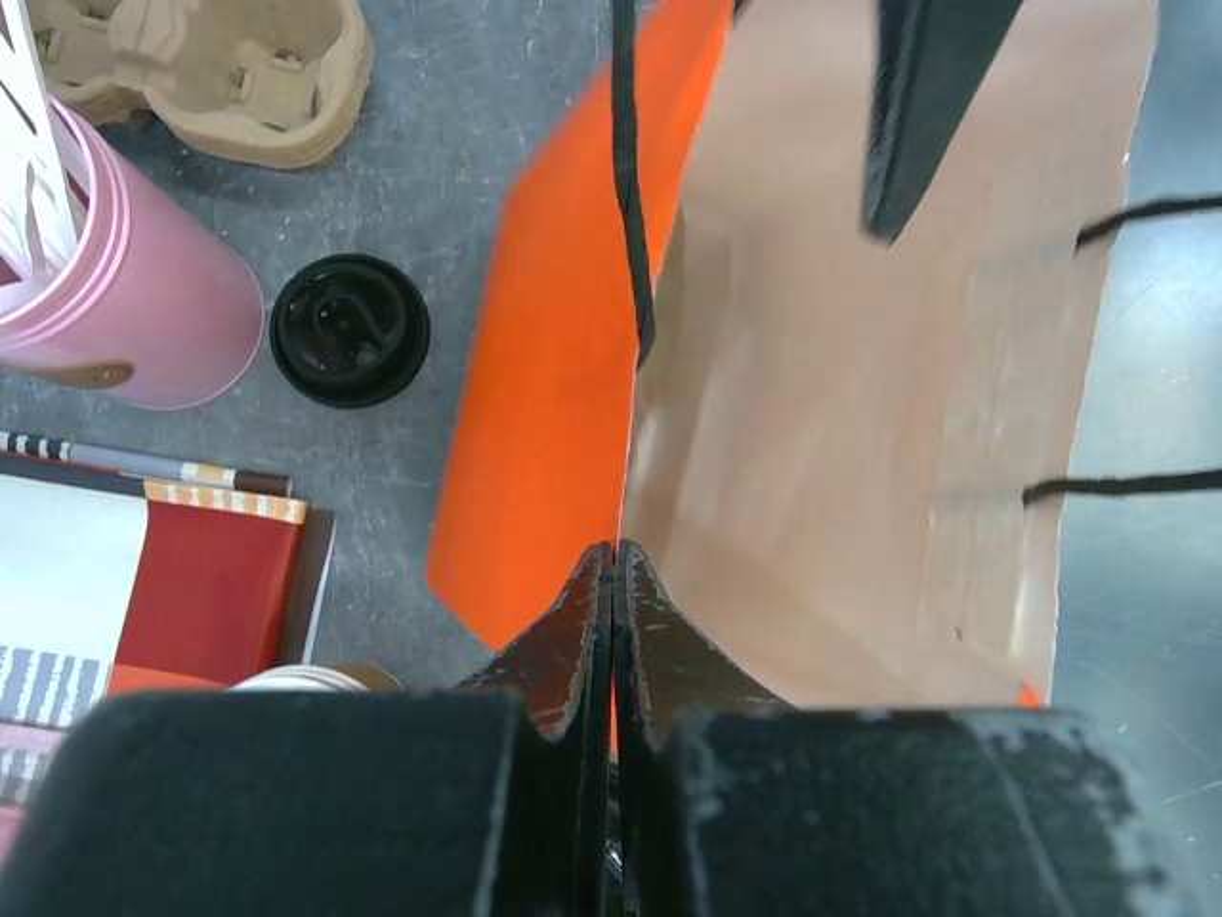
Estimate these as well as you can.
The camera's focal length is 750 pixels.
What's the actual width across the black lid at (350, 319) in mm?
88 millimetres.

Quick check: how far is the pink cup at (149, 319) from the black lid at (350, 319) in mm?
105 millimetres.

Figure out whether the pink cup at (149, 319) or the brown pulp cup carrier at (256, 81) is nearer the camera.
The pink cup.

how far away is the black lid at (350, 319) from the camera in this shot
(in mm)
416 millimetres.

